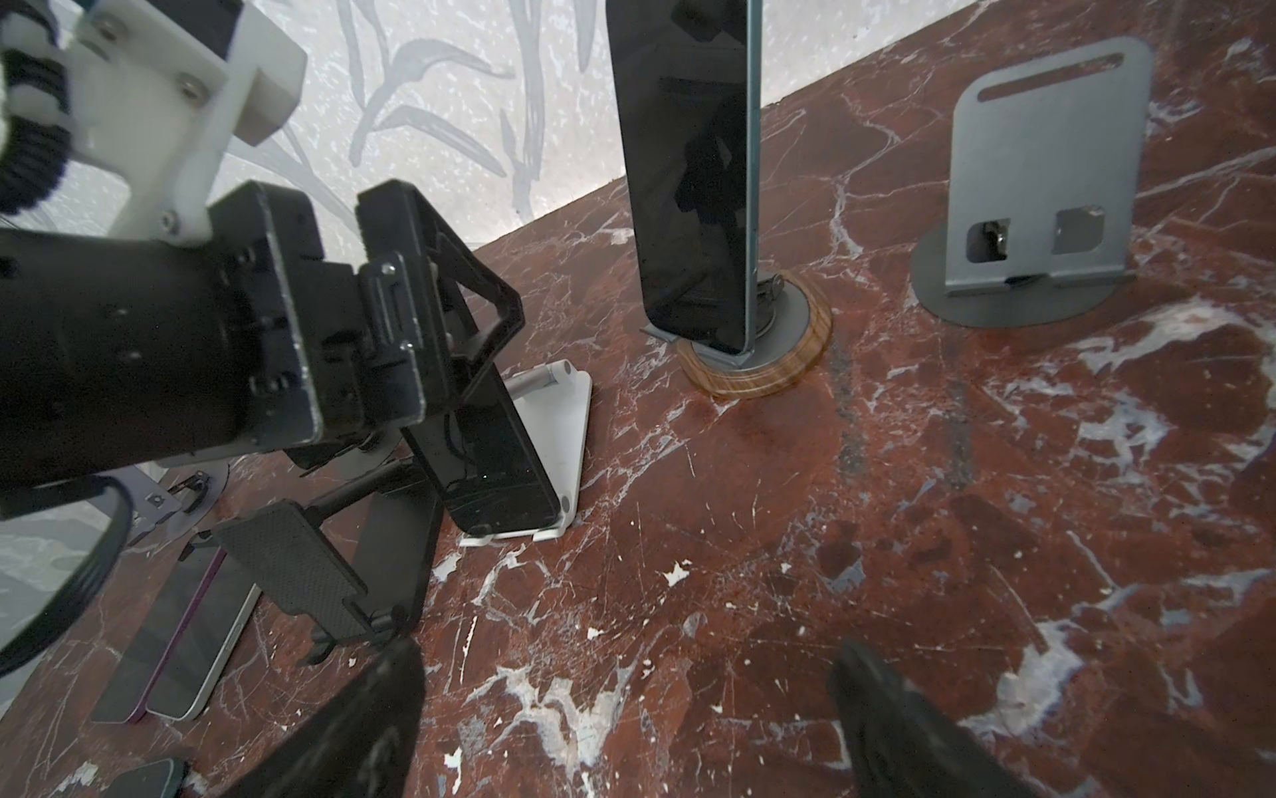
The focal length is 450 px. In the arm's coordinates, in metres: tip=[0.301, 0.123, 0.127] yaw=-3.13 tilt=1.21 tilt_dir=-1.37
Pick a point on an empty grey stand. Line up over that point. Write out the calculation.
Empty grey stand: pixel (1041, 187)
Where the gripper would land: (754, 726)
Offset right in the image ≈ 0.164 m
Offset up in the image ≈ 0.156 m
Image right, in the arm's axes = (cos(yaw), sin(yaw)) = (cos(-3.13), sin(-3.13)) = (-1.000, -0.012)
Image up, in the arm's axes = (-sin(yaw), cos(yaw)) = (0.012, -1.000)
Move = offset right * image right + offset up * image up = 0.164 * (-1.000, -0.012) + 0.156 * (0.012, -1.000) = (-0.162, -0.158) m
Target = tip + move = (0.301, 0.123) + (-0.162, -0.158) = (0.139, -0.035) m
Distance to move = sqrt((-0.162)^2 + (-0.158)^2) = 0.226 m
Already lined up (within 0.02 m)? 0.226 >= 0.02, so no
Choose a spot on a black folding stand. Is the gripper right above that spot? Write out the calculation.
Black folding stand: pixel (290, 560)
Where the gripper would land: (754, 726)
Offset right in the image ≈ -0.221 m
Offset up in the image ≈ 0.078 m
Image right, in the arm's axes = (cos(yaw), sin(yaw)) = (cos(-3.13), sin(-3.13)) = (-1.000, -0.012)
Image up, in the arm's axes = (-sin(yaw), cos(yaw)) = (0.012, -1.000)
Move = offset right * image right + offset up * image up = -0.221 * (-1.000, -0.012) + 0.078 * (0.012, -1.000) = (0.222, -0.075) m
Target = tip + move = (0.301, 0.123) + (0.222, -0.075) = (0.523, 0.048) m
Distance to move = sqrt(0.222^2 + (-0.075)^2) = 0.234 m
Lined up (within 0.02 m)? 0.234 >= 0.02, so no
